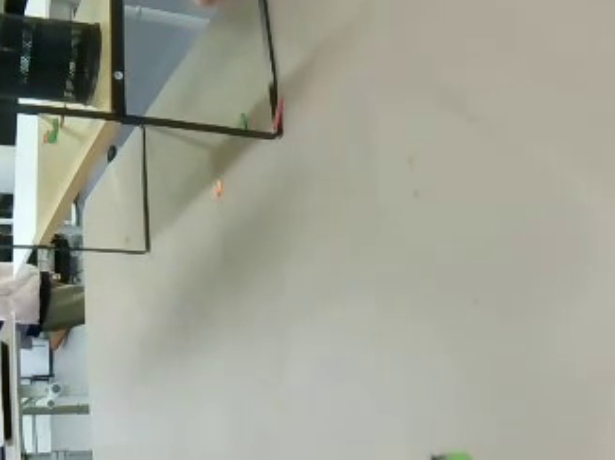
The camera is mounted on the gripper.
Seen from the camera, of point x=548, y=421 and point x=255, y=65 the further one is point x=255, y=65.
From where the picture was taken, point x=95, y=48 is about 59.9 cm away.
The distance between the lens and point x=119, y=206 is 109.6 cm.
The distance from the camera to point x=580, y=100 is 34.0 cm.
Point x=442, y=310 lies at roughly 42.7 cm from the camera.
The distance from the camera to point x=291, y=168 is 60.6 cm.
